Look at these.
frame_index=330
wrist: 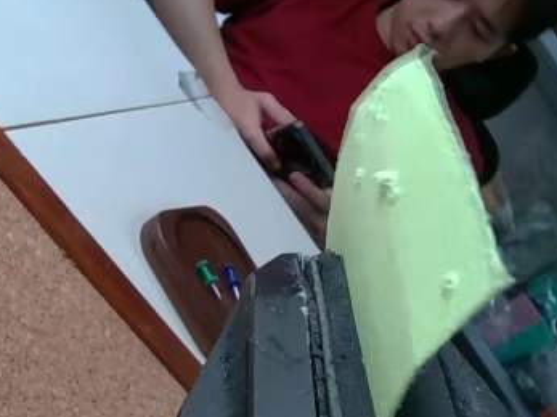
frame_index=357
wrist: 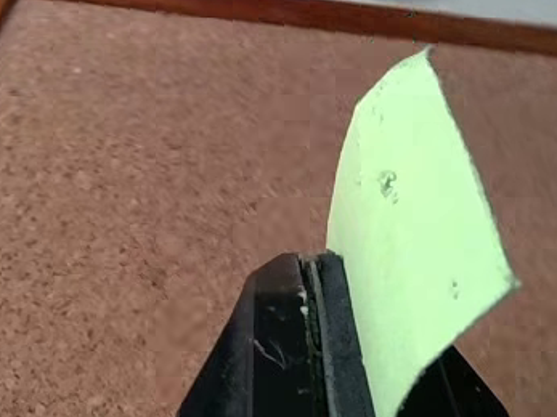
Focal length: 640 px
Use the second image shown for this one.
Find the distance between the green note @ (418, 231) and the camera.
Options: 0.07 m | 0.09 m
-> 0.07 m
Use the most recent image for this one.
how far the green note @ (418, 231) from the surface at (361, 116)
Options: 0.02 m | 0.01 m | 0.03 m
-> 0.03 m
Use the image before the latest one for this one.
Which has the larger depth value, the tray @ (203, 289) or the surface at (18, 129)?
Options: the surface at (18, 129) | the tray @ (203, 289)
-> the tray @ (203, 289)
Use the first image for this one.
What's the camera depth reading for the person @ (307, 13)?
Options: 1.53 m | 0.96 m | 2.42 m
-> 0.96 m
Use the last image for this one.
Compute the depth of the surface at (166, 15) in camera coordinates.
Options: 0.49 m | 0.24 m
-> 0.24 m
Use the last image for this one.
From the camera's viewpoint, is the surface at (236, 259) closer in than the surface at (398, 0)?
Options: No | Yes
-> Yes
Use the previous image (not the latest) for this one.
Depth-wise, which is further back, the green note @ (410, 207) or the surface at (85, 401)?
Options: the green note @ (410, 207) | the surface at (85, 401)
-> the surface at (85, 401)
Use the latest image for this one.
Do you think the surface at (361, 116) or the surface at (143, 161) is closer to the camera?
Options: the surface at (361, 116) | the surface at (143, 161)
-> the surface at (361, 116)
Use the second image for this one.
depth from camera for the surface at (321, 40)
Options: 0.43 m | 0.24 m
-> 0.24 m
